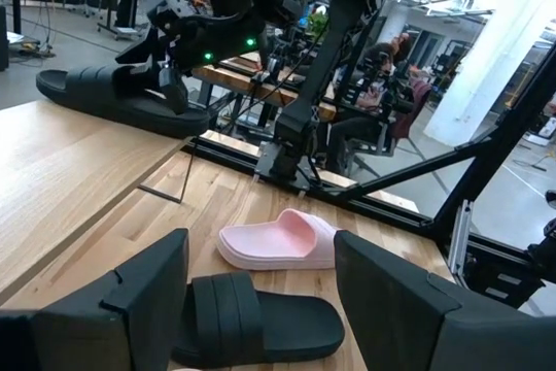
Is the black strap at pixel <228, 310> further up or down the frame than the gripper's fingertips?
Down.

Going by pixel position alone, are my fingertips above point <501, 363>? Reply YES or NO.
YES.

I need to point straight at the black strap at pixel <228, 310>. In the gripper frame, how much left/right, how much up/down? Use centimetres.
Left by 1.9 cm / down by 18.3 cm.

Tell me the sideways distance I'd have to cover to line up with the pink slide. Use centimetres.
Right by 6.8 cm.

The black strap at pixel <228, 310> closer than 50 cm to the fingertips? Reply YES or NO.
YES.

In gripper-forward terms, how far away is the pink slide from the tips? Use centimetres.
37.4 cm.

